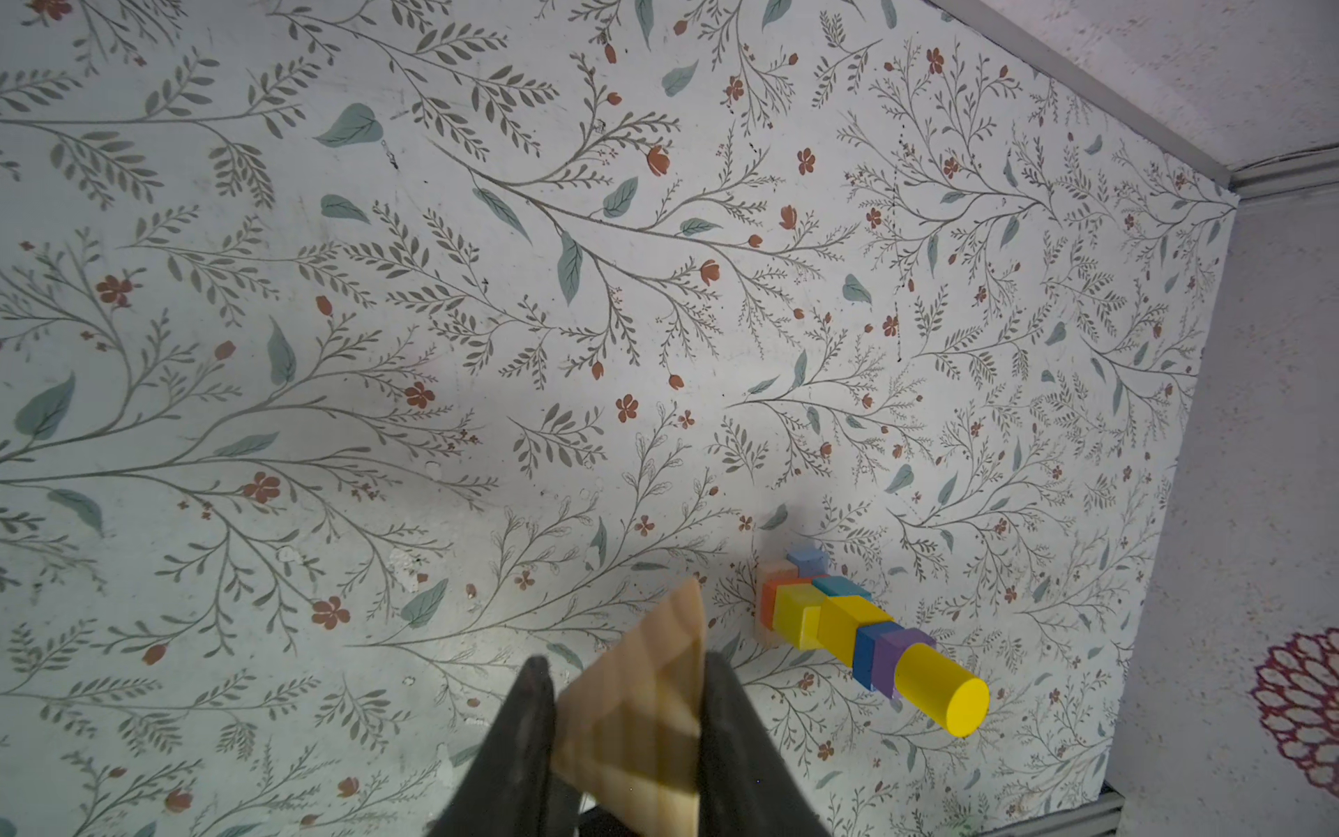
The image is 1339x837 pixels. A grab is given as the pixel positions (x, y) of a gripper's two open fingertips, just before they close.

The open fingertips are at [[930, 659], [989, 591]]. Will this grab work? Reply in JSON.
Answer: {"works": false, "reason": "finger_hits_object"}

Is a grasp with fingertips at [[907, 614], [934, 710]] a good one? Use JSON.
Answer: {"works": true}

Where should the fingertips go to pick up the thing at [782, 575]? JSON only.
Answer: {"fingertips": [[879, 702], [944, 632]]}

